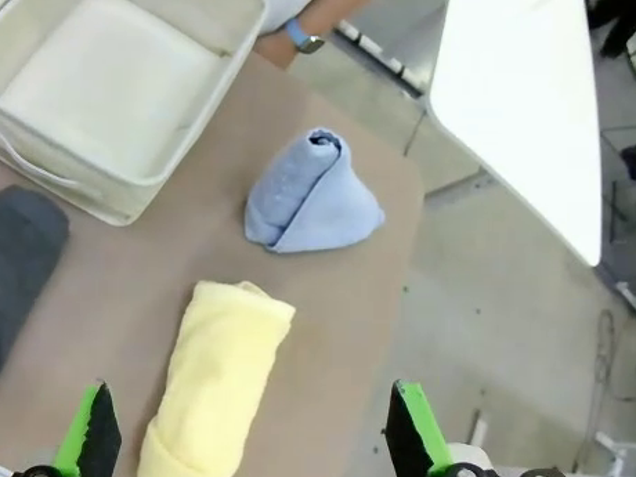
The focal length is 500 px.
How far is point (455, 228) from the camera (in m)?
2.069
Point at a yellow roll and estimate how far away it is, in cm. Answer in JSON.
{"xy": [234, 328], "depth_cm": 49.3}
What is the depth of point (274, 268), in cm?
60.0
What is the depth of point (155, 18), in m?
0.594
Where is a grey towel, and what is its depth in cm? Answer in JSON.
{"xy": [18, 234], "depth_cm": 41.4}
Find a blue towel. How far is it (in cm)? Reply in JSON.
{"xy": [310, 203], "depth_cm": 50.5}
